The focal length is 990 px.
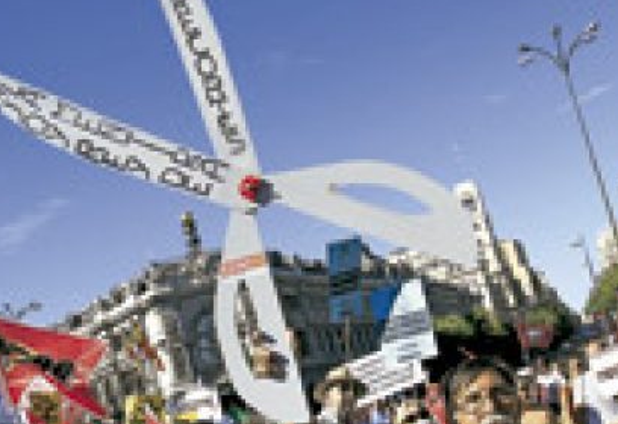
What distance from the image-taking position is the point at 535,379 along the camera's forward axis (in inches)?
690

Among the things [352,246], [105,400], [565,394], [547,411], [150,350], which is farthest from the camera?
[105,400]

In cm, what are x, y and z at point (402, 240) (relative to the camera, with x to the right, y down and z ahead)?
(28, 9, 301)

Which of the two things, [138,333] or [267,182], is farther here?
[138,333]

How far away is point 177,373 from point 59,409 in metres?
70.1

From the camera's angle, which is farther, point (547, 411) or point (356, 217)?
point (547, 411)

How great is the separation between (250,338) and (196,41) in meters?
0.98

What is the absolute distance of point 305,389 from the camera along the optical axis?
9.31ft

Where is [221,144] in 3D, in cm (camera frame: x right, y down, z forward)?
(-28, -21, 313)

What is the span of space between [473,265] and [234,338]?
741 millimetres

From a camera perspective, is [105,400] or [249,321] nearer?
[249,321]

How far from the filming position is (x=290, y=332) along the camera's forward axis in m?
2.98

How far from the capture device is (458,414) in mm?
2751

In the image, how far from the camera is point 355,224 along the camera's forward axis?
3.04m

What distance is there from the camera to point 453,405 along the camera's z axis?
2.79m

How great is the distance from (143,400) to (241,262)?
40.7 feet

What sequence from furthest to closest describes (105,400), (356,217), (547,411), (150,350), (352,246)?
(105,400) → (150,350) → (547,411) → (352,246) → (356,217)

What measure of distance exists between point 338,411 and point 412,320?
141 cm

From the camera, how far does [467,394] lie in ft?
8.87

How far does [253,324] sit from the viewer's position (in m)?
3.02

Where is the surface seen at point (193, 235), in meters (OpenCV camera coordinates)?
(-6.34, 1.29, 53.96)

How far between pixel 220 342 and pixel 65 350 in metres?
6.13

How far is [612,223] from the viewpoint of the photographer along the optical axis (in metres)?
29.2
